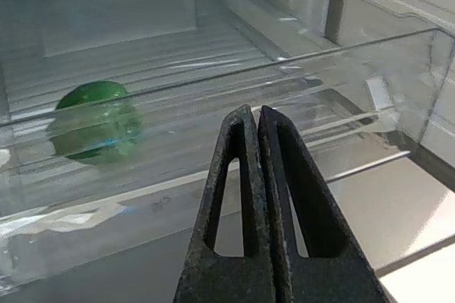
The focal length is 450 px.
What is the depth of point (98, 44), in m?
0.60
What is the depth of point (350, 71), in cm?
37.7
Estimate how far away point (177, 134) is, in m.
0.32
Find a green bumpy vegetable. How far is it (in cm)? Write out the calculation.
Position in the image: (94, 132)
Edges: (53, 146), (133, 106)
Size in the image = √((133 − 53)² + (146 − 106)²) = 89 px
Physical size ≈ 5.6 cm
Depth = focal length × physical size / size in the image = 450 × 5.6 / 89 = 28.3 cm
